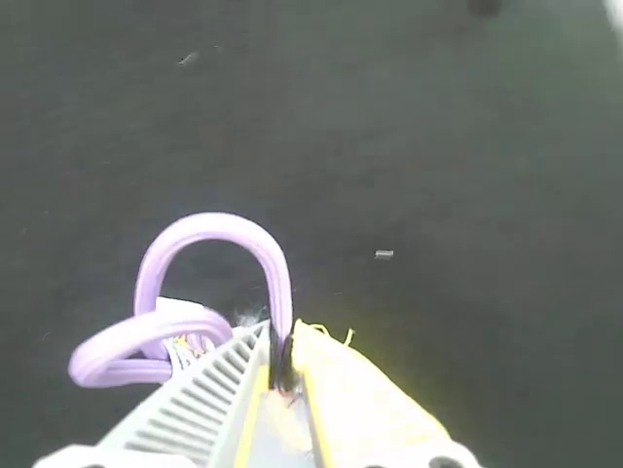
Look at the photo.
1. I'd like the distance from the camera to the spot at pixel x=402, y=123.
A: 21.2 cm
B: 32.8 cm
B
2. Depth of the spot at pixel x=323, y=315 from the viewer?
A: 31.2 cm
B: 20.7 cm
A
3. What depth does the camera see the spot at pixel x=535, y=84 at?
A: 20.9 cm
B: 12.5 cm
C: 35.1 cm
C
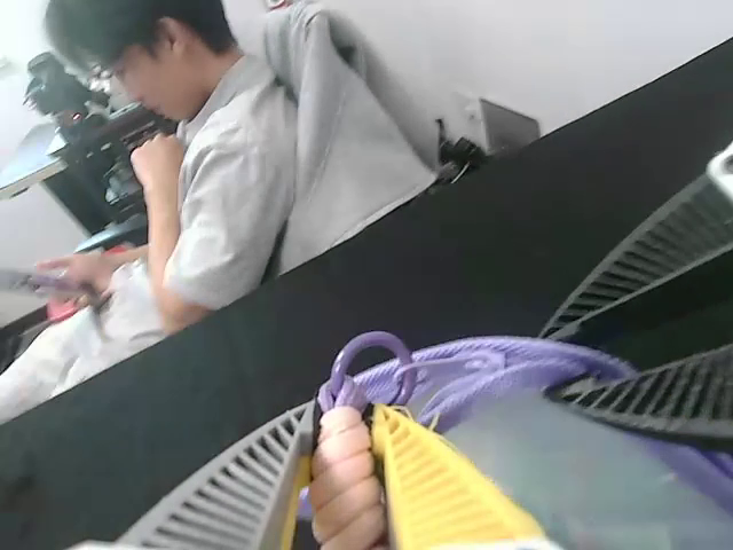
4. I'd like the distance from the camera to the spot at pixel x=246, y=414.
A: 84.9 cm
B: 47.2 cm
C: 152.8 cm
B
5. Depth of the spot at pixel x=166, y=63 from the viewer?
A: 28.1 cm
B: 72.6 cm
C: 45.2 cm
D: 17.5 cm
B
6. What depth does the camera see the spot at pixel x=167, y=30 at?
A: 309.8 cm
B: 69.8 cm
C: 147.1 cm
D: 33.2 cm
B
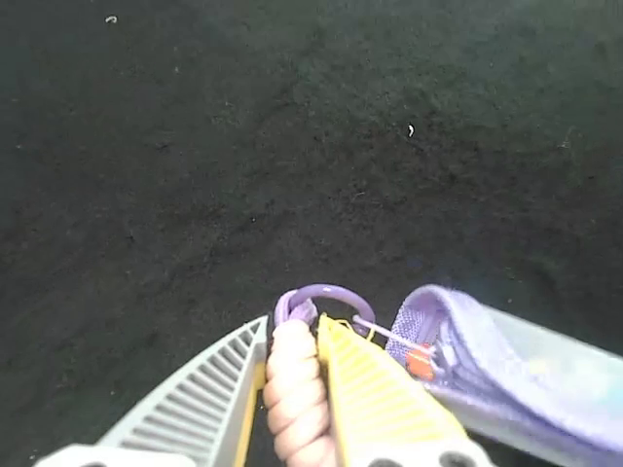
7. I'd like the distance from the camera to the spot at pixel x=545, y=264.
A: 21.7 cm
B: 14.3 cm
A
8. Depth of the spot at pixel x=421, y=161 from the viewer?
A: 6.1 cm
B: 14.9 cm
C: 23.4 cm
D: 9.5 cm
C
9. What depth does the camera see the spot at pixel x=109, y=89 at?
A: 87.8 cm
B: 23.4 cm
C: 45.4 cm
B
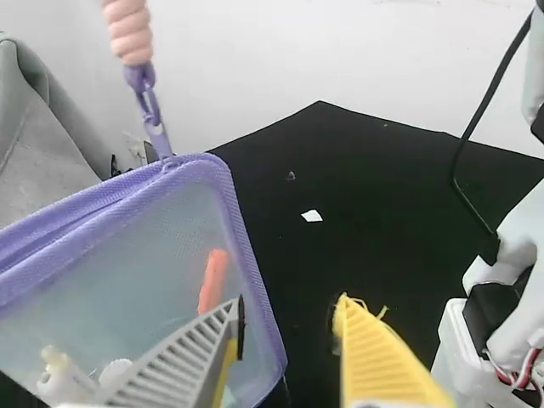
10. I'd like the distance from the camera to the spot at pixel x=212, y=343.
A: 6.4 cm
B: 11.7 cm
B
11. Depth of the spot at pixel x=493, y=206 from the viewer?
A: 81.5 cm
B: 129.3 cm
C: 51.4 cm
C
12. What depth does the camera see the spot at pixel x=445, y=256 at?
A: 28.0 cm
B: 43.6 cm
B
